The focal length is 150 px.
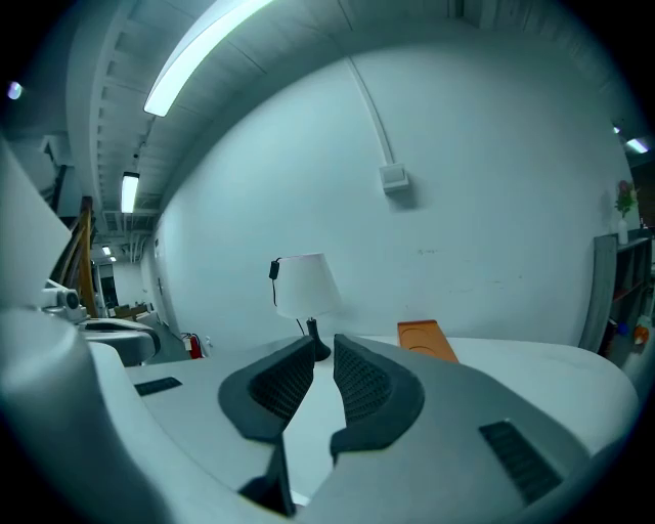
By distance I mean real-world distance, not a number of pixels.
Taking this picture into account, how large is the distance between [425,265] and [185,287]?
84.65 inches

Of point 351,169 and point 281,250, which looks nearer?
point 351,169

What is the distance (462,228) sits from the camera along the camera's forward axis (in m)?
0.411

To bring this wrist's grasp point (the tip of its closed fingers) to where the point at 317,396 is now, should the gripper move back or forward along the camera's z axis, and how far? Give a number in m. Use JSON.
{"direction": "forward", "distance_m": 0.218}

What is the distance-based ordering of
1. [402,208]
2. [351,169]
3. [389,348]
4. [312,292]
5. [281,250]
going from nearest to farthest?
[389,348], [312,292], [402,208], [351,169], [281,250]

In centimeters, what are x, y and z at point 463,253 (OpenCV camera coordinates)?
(45.4, -1.9, 41.7)

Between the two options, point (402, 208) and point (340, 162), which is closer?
point (402, 208)

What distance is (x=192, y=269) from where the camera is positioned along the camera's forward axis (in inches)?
48.35

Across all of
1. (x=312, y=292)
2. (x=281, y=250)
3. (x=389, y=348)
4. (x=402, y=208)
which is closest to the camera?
(x=389, y=348)

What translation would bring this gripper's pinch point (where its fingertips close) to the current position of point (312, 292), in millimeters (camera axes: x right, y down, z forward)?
(-31, 38, 308)

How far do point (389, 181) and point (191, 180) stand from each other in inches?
70.42

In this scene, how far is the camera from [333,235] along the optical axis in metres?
0.604

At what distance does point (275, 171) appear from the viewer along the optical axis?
69.6cm

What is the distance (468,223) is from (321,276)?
51.1 cm

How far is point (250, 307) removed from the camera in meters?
0.867

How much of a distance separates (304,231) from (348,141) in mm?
420

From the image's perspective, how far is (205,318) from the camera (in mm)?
1212

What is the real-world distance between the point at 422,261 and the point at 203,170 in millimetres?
1720

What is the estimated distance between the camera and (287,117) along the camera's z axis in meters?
0.644

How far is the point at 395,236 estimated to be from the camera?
508mm

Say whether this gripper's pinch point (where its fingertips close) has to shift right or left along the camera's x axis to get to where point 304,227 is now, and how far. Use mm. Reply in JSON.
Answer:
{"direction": "left", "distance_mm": 89}

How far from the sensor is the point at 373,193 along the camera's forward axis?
524mm

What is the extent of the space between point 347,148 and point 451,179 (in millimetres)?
405

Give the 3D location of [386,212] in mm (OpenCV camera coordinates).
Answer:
(210, -164, 512)

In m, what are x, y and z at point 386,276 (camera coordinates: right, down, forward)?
(0.214, 0.065, 0.532)

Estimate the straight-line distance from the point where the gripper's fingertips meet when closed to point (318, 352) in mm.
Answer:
462

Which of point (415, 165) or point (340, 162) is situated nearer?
point (415, 165)
